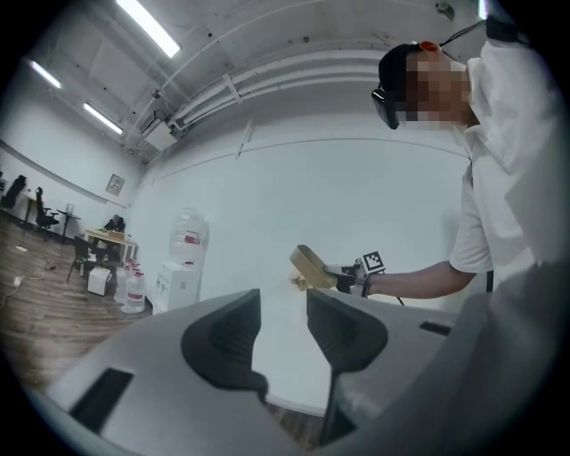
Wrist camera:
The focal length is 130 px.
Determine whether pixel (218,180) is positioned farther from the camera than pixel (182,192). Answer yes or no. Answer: No
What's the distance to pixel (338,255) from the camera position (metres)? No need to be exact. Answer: Estimated at 0.8 m.
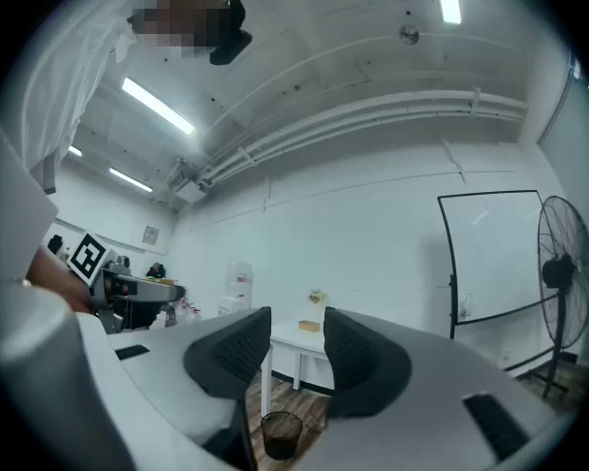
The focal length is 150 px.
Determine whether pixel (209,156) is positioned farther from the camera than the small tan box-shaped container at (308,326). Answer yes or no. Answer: Yes
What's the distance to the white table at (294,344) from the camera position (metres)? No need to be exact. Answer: Estimated at 0.8 m.
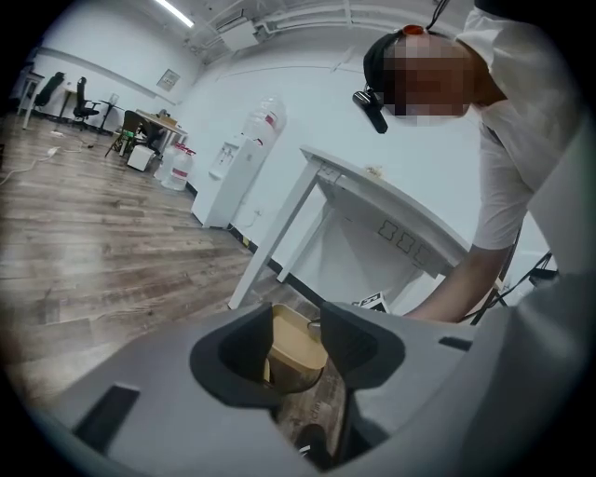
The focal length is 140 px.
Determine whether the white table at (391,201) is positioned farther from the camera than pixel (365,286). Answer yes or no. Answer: No
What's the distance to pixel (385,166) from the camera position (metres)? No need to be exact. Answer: Estimated at 0.9 m.
